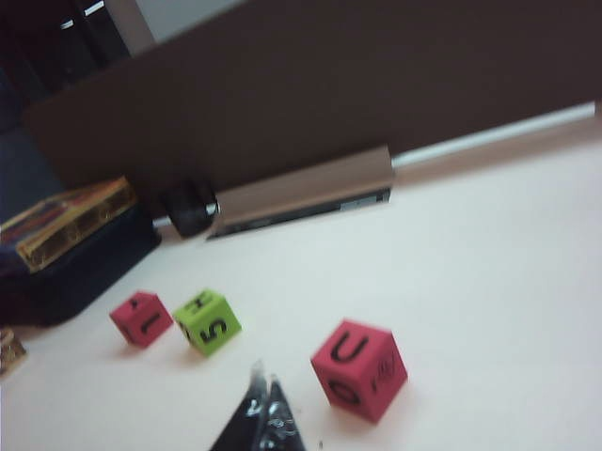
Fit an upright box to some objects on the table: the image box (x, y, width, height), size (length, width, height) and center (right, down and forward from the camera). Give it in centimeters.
1. red cube: [311, 320, 96, 103], [5.4, 4.7, 5.1], [5.0, 12.2, 35.3] cm

